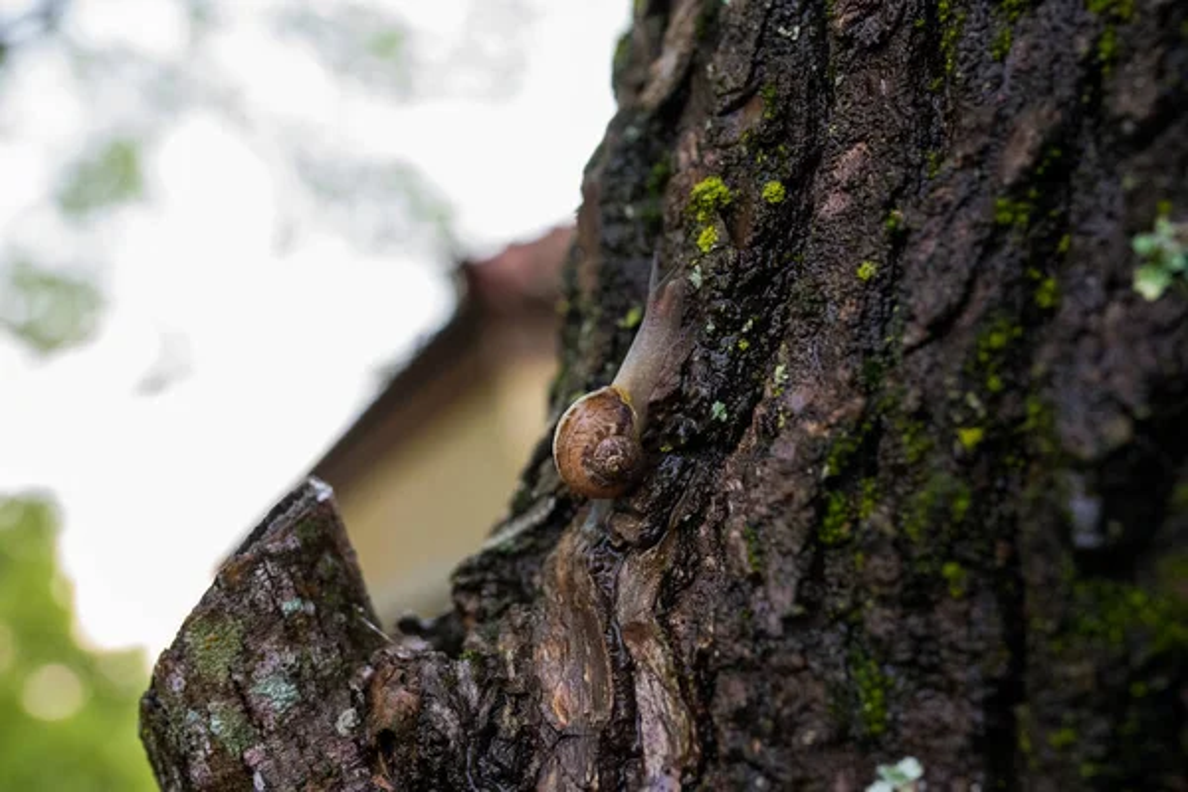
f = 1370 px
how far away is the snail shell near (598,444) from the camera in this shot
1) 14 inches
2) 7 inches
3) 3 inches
1

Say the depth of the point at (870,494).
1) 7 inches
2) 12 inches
2

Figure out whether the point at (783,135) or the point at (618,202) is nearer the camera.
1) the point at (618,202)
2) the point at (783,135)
2

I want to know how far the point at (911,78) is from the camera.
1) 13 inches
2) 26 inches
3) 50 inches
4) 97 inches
1

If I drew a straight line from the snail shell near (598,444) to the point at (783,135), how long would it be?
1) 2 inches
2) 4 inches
2

